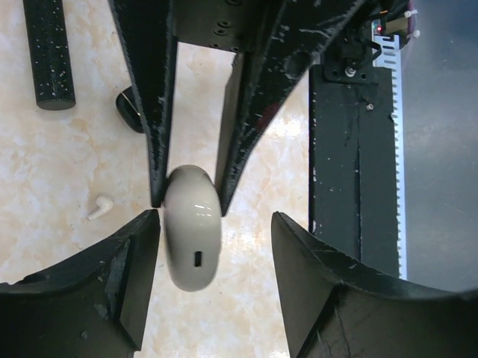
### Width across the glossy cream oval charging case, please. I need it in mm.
approximately 22 millimetres

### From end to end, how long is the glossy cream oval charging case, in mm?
approximately 53 millimetres

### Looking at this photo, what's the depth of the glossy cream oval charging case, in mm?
approximately 126 millimetres

